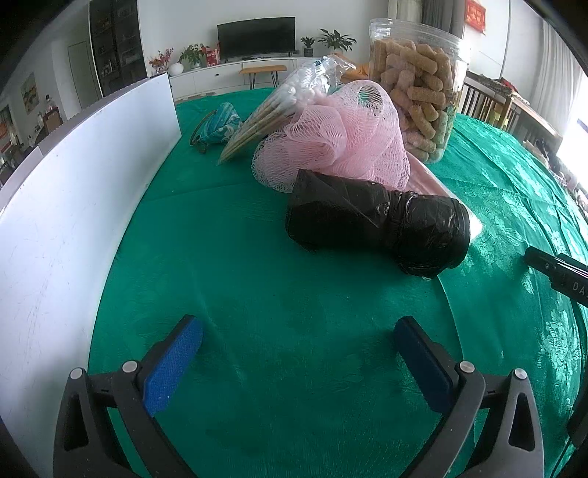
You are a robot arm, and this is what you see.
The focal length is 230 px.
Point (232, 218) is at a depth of sixteen centimetres.
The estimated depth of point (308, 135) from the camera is twelve centimetres.
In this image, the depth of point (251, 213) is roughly sixteen centimetres.
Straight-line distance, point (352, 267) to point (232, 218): nine centimetres.
